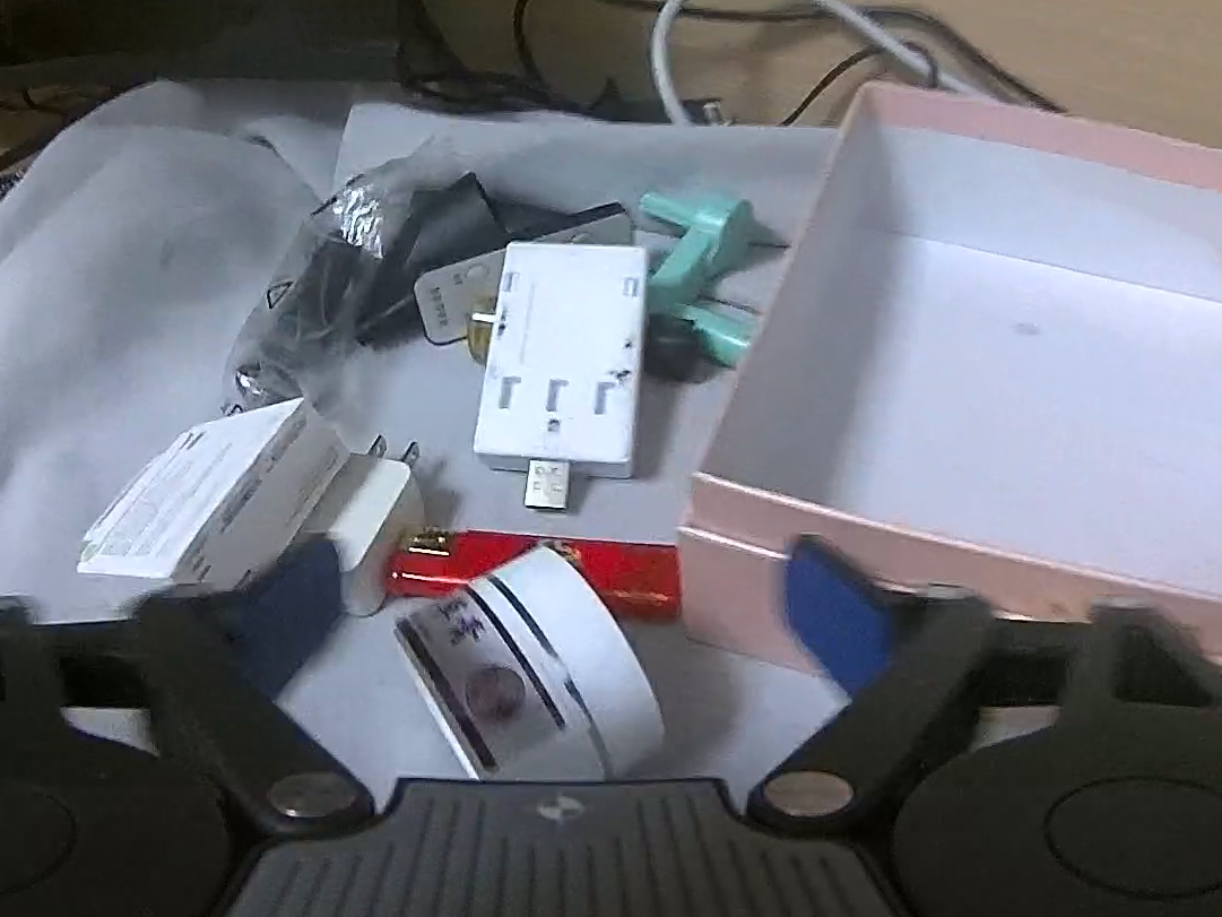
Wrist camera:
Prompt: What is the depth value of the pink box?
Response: 26 cm.

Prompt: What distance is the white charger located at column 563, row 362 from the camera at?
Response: 27 cm.

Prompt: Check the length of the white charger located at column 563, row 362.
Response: 9 cm.

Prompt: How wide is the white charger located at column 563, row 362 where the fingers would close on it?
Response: 5 cm.

